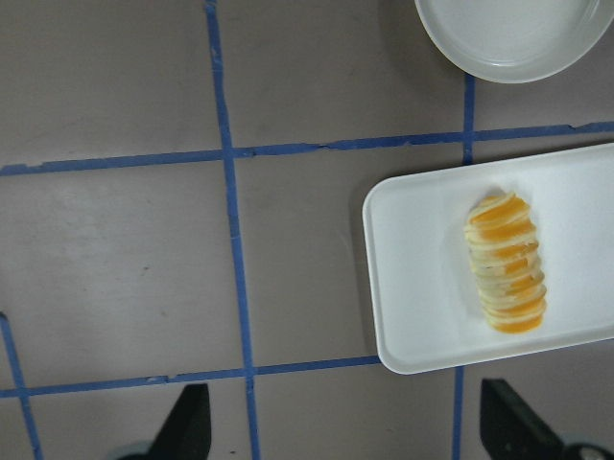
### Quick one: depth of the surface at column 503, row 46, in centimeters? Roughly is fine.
42 cm

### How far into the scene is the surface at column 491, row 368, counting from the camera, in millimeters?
508 mm

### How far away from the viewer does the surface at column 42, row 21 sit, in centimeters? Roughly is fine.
39 cm

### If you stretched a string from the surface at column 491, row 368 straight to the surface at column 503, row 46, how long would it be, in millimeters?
344 mm

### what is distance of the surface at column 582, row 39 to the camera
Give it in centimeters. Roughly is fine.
41 cm

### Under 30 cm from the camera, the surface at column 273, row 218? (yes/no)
no

